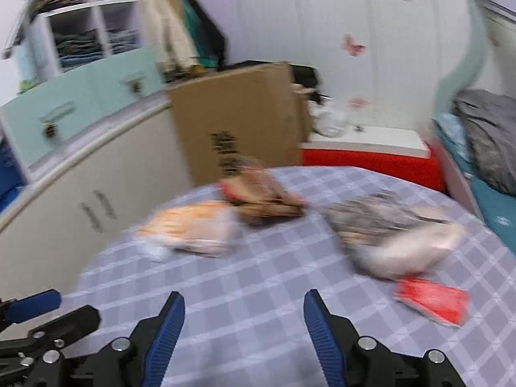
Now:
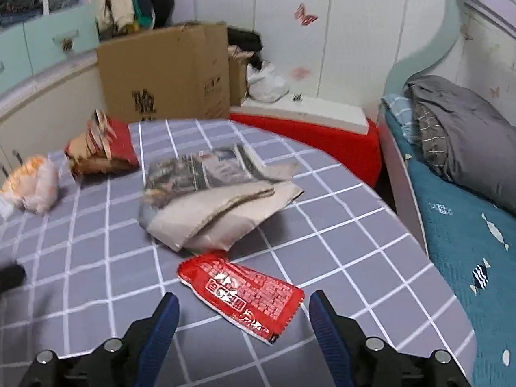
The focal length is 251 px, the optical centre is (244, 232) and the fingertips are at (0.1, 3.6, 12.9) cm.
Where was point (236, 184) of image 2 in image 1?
[419, 225]
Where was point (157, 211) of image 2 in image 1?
[372, 249]
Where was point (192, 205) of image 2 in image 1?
[410, 243]
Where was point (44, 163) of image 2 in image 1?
[220, 207]
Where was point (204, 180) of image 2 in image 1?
[385, 222]
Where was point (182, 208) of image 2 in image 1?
[402, 245]
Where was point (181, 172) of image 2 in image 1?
[364, 217]
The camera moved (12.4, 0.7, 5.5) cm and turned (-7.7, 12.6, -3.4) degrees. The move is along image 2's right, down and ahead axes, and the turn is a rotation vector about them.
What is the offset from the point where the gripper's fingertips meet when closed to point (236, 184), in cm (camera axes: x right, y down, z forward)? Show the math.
Match in image 1: (419, 225)
Lens distortion: too large to triangulate
Estimated depth: about 16.0 cm
Right of the camera = (x - centre x) * depth / focal length = (236 - 244) * 16.0 / 251 = -0.5 cm
Down from the camera = (y - centre y) * depth / focal length = (184 - 232) * 16.0 / 251 = -3.1 cm
Offset = (right, down, depth) - fingertips = (-0.5, -3.1, 16.0) - (0.1, 3.6, 12.9) = (-0.6, -6.7, 3.1) cm
Between the fingers? no
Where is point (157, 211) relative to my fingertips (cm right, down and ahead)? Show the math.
Match in image 1: (372, 249)
Lens distortion: too large to triangulate
Estimated depth: about 15.4 cm
Right of the camera: about -5.6 cm
Down from the camera: about -1.3 cm
Offset = (right, down, depth) - fingertips = (-5.6, -1.3, 15.4) - (0.1, 3.6, 12.9) = (-5.7, -4.9, 2.5) cm
Between the fingers? no
